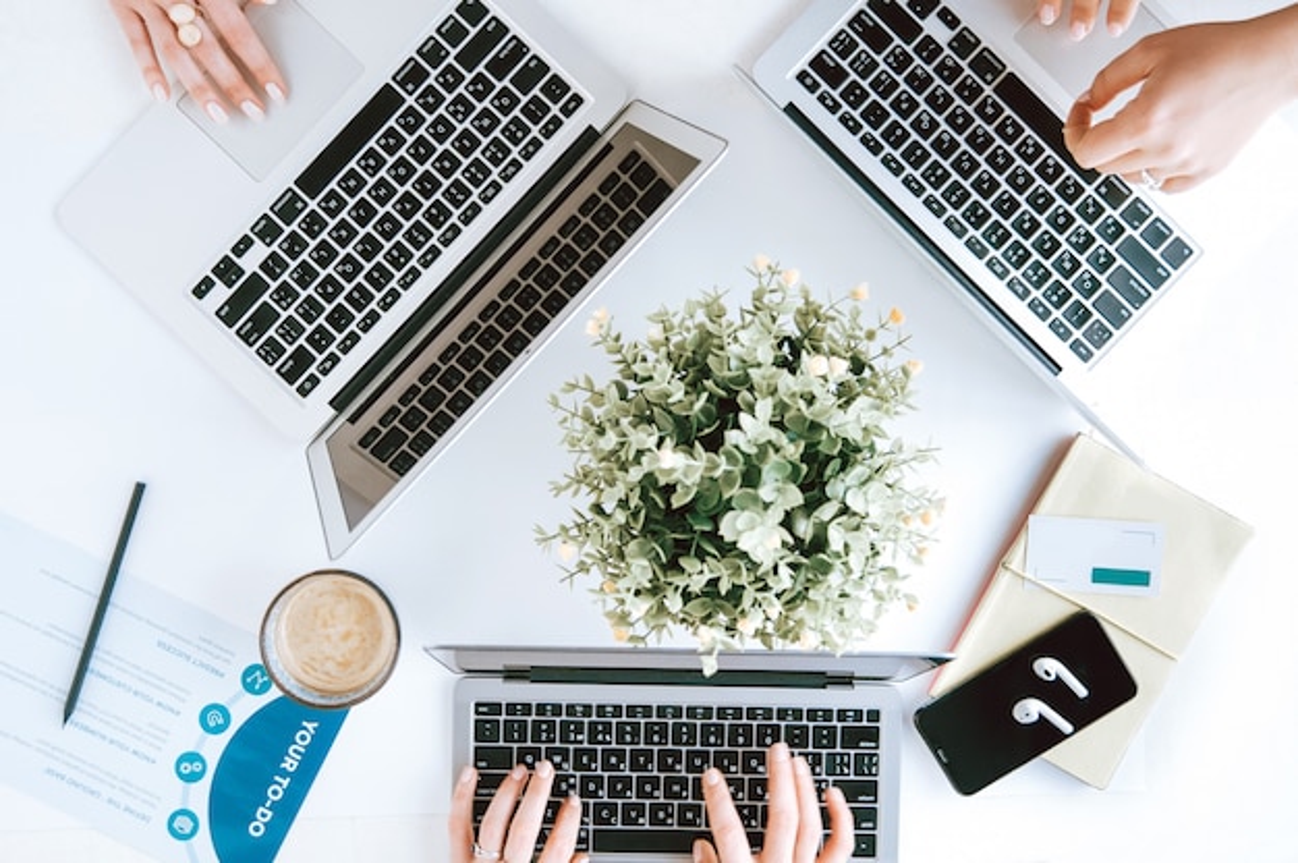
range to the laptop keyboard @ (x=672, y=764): 43.8 in
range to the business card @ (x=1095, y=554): 44.3 in
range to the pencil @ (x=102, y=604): 43.9 in
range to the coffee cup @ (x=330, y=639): 44.7 in
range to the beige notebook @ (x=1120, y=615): 44.3 in
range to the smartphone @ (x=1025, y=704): 44.0 in
